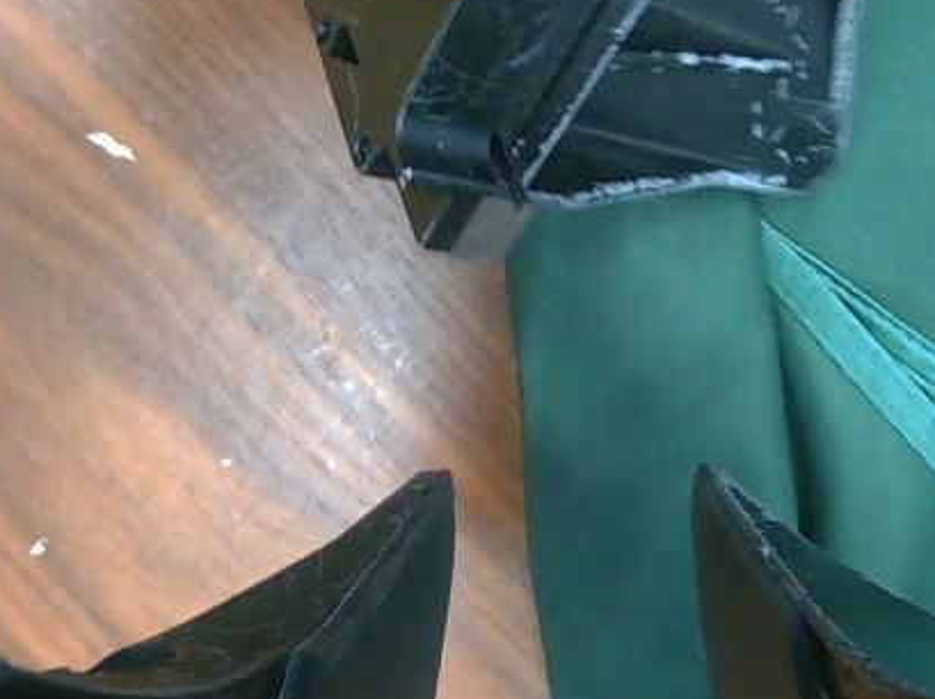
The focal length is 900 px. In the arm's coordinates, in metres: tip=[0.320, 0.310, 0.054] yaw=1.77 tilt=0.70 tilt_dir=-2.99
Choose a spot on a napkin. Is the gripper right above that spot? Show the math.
Napkin: pixel (643, 483)
Where the gripper would land: (565, 447)
Offset right in the picture ≈ 0.016 m
Offset up in the picture ≈ -0.008 m
Picture right, in the arm's axes = (cos(yaw), sin(yaw)) = (cos(1.77), sin(1.77)) = (-0.198, 0.980)
Picture up, in the arm's axes = (-sin(yaw), cos(yaw)) = (-0.980, -0.198)
Move = offset right × picture right + offset up × picture up = 0.016 × (-0.198, 0.980) + (-0.008) × (-0.980, -0.198) = (0.005, 0.017) m
Target = tip + move = (0.320, 0.310) + (0.005, 0.017) = (0.325, 0.327) m
Length of the move = √(0.005² + 0.017²) = 0.018 m
Lined up (within 0.02 m)? 0.018 < 0.02, so yes
